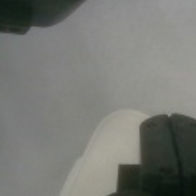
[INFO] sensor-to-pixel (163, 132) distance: 89 millimeters
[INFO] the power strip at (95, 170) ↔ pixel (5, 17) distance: 56 millimeters
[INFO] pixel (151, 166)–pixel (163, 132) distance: 16 millimeters
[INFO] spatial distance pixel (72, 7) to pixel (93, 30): 66 millimeters
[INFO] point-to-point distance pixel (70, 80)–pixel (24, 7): 70 millimeters
